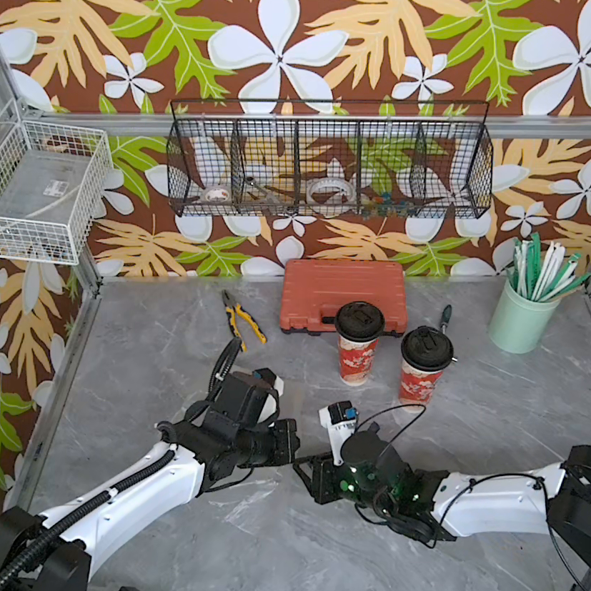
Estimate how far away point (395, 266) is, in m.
1.181
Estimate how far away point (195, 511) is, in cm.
89.0
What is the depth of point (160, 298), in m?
1.209
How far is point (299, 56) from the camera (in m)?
0.871
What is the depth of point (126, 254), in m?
1.221
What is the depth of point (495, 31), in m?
0.840
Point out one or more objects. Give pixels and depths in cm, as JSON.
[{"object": "white wire basket", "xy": [31, 191], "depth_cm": 87.1}, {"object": "black wire basket", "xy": [238, 156], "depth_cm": 98.2}, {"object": "white green straws bundle", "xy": [539, 269], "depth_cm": 102.4}]
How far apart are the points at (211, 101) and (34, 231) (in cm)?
38.1
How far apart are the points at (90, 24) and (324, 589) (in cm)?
96.5
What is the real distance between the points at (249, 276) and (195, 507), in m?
0.581
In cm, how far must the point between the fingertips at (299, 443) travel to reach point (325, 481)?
11.5
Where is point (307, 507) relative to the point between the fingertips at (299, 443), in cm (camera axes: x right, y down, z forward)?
1.4, 11.5, 2.6
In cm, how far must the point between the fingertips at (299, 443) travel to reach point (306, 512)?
12.5
